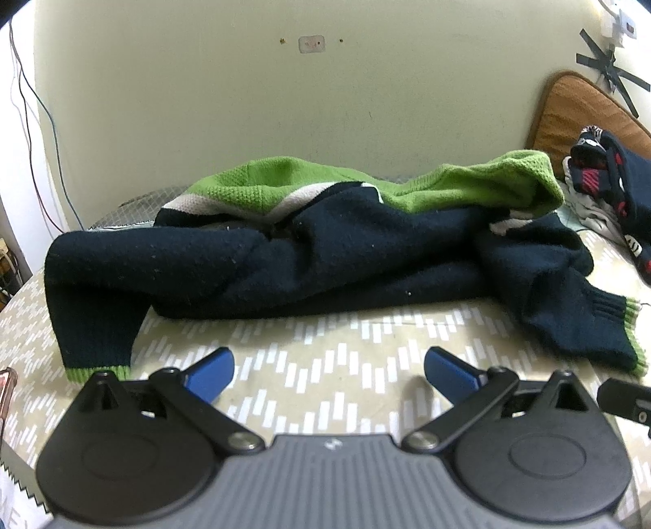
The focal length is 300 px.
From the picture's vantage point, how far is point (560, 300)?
15.9 cm

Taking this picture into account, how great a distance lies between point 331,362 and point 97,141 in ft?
1.909

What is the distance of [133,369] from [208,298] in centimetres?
7.6

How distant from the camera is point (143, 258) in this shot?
0.142 m

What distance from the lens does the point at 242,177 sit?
268 mm

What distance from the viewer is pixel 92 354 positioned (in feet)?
0.454

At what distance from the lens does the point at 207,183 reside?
25.1 centimetres

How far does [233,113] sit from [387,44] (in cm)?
25.0

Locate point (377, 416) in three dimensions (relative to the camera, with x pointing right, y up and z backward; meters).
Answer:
(0.023, -0.070, -0.143)

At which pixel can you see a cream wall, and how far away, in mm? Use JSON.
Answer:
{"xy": [285, 102], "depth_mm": 384}

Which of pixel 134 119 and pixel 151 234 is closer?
pixel 151 234

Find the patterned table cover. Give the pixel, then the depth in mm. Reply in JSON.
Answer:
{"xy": [326, 358], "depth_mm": 175}

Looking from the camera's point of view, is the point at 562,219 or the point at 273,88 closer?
the point at 562,219

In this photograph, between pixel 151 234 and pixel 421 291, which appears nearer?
pixel 151 234

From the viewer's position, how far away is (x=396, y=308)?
0.680ft

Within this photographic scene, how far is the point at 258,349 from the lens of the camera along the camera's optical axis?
0.602 ft

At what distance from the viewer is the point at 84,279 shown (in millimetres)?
123

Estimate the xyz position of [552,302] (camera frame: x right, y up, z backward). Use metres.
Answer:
(0.143, -0.015, -0.159)

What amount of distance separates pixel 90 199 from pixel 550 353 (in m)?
0.741
